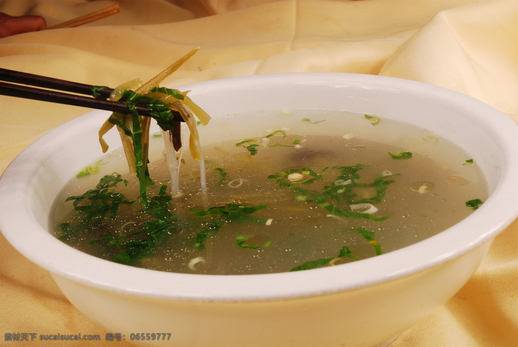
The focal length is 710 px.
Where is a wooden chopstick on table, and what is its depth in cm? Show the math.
Position in the image: (88, 17)
Edge pixels: (47, 29), (119, 7)
Span in pixels = √((119 − 47)² + (29 − 7)²) = 75 px
Real span ≈ 5.5 cm
Depth = focal length × real span ÷ span in pixels = 710 × 5.5 ÷ 75 = 52.1 cm
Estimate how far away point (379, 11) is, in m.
0.447
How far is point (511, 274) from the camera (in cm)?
23.1
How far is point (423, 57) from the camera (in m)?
0.312
